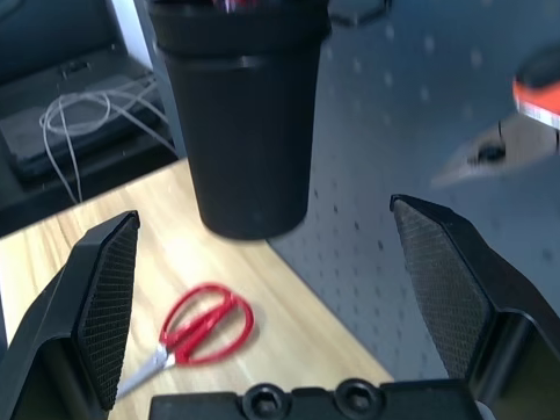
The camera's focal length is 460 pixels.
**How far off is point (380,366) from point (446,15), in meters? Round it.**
roughly 0.29 m

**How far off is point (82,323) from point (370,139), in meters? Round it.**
roughly 0.23 m

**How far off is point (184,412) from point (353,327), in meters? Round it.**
roughly 0.36 m

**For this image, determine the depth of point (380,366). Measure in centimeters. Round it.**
It's 39 cm away.

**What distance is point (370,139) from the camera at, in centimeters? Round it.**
Estimated at 28 cm.

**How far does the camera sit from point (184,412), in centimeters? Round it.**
6 cm.

